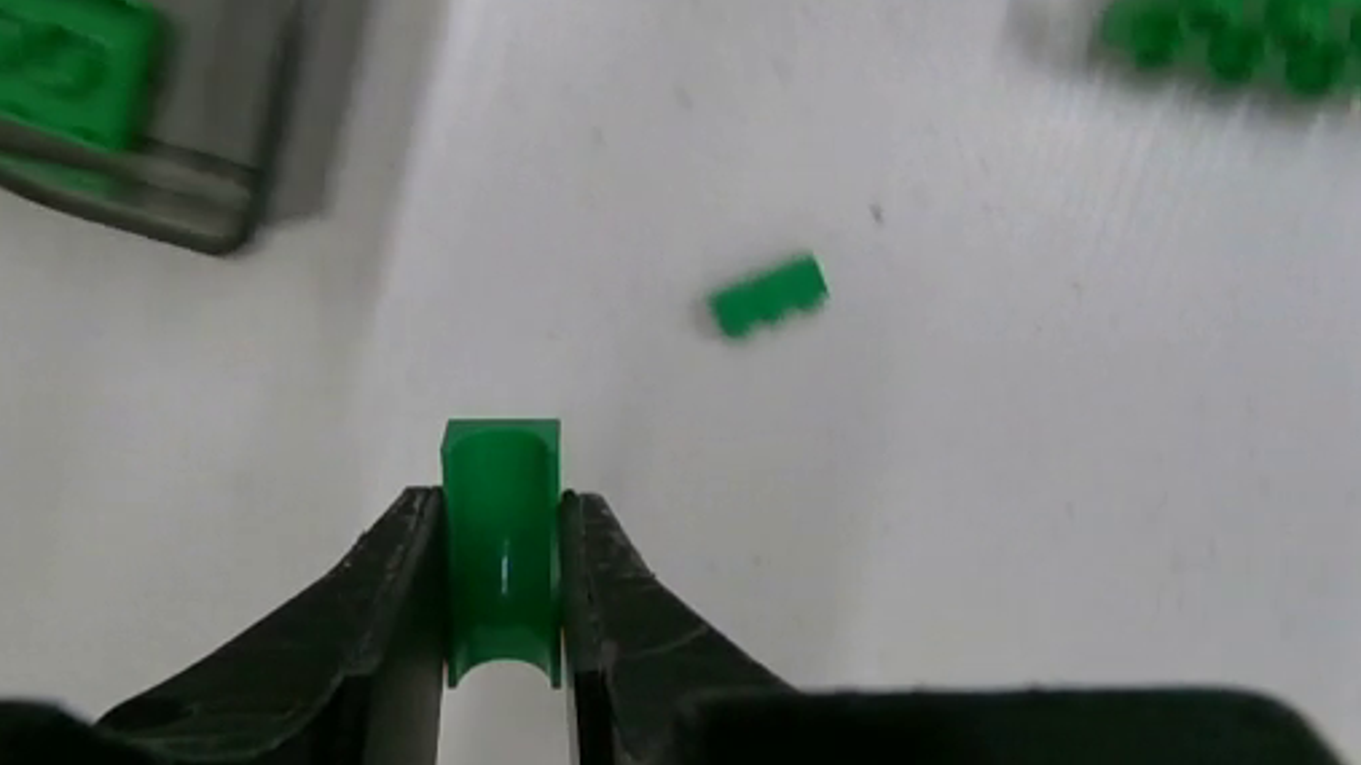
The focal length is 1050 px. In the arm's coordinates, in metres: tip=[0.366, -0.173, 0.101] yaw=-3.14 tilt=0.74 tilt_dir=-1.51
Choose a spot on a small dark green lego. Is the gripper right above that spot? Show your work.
Small dark green lego: at (787, 288)
Going straight down, the gripper lands at: (535, 412)
Error right in the picture ≈ 0.053 m
Error up in the picture ≈ 0.028 m
Picture right, in the arm's axes = (cos(yaw), sin(yaw)) = (cos(-3.14), sin(-3.14)) = (-1.000, -0.002)
Picture up, in the arm's axes = (-sin(yaw), cos(yaw)) = (0.002, -1.000)
Move = error right × picture right + error up × picture up = 0.053 × (-1.000, -0.002) + 0.028 × (0.002, -1.000) = (-0.053, -0.028) m
New position = tip + move = (0.366, -0.173) + (-0.053, -0.028) = (0.313, -0.201) m
Length of the move = √((-0.053)² + (-0.028)²) = 0.060 m
Lined up (within 0.02 m)? 0.060 ≥ 0.02, so no
